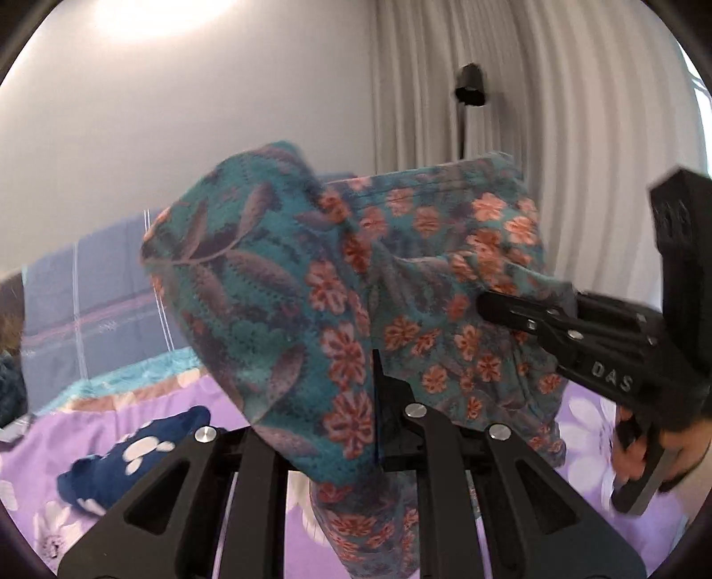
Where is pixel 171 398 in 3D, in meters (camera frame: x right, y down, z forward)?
(-0.417, 0.253, 0.497)

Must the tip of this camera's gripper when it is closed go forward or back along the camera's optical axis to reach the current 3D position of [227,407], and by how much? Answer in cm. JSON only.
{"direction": "forward", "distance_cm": 32.1}

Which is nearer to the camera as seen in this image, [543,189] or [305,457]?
[305,457]

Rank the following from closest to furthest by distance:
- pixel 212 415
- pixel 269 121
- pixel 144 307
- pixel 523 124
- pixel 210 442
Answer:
pixel 210 442 < pixel 212 415 < pixel 144 307 < pixel 523 124 < pixel 269 121

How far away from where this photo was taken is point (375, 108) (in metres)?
1.278

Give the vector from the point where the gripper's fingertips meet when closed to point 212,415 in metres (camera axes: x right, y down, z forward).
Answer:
(-0.263, 0.203, 0.297)

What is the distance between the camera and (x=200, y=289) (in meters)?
0.067

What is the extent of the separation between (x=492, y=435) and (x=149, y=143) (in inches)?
47.58

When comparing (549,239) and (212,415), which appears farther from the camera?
(549,239)

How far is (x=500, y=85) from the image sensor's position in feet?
2.368

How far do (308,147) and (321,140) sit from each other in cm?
8.3

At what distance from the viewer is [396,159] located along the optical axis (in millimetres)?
1330

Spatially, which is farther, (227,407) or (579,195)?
(579,195)

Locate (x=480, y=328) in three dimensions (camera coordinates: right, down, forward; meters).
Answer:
(0.077, 0.024, 0.151)

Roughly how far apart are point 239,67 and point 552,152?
1.321 metres

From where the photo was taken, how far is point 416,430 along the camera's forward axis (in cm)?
7.3

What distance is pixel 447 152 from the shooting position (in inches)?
42.88

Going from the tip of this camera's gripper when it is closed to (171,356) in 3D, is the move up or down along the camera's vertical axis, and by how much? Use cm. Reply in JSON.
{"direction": "down", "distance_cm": 15.3}

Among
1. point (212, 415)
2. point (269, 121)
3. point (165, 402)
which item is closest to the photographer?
point (212, 415)

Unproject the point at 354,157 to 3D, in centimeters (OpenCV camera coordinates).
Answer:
(1.5, -69.3, 132.5)

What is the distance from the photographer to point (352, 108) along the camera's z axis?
4.011 ft

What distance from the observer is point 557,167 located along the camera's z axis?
28.55 inches

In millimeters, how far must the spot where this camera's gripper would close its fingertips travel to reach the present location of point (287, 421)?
66

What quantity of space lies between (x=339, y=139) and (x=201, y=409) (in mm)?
1306

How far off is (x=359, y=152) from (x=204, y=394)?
52.19 inches

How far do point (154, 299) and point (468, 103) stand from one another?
123.3 centimetres

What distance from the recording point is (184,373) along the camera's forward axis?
23.13 inches
